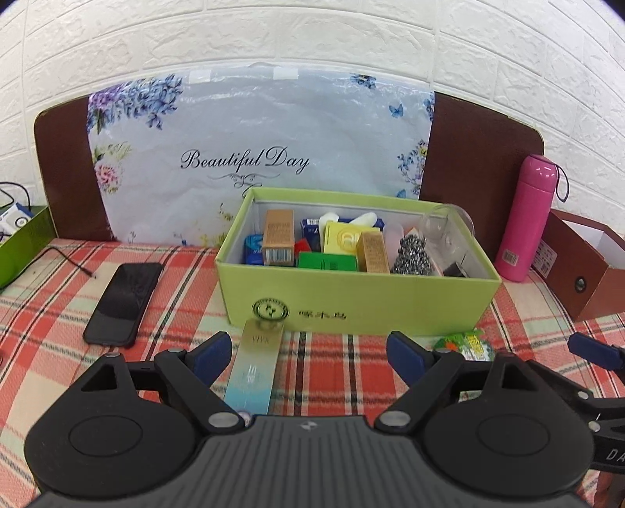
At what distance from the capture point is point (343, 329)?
292 mm

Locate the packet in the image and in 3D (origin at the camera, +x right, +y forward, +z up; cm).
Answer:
(467, 344), at (17.0, 26.9, -8.6)

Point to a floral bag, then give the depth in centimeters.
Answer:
[258,156], 34.6 centimeters

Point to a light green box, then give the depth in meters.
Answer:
(352, 297), 0.260 meters

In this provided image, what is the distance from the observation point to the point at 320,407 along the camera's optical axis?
0.23 meters

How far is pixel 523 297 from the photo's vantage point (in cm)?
34.5

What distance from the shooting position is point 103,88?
28.8 cm

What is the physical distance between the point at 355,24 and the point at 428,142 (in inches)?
7.10

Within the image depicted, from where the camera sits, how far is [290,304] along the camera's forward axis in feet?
0.89

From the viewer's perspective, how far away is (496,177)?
0.35 meters

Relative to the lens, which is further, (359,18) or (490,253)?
(490,253)

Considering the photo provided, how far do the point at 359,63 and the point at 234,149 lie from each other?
0.19m

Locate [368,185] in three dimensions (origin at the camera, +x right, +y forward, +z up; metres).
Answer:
(0.079, 0.366, 0.103)

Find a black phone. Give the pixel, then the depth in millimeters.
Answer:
(123, 303), 296 millimeters

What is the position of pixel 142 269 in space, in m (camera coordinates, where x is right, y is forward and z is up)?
(-0.225, 0.349, -0.007)

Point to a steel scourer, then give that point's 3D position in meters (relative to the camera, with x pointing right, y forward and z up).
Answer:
(412, 254), at (0.105, 0.281, 0.010)

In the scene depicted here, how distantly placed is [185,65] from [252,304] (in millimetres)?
317

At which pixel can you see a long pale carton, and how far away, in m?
(256, 367), 0.236 m

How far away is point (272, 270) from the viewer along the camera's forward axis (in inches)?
9.59

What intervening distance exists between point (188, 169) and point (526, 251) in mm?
503

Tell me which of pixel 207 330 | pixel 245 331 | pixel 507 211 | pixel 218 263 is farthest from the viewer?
pixel 507 211

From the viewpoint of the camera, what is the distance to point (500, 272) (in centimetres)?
39.1

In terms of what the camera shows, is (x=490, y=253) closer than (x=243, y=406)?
No
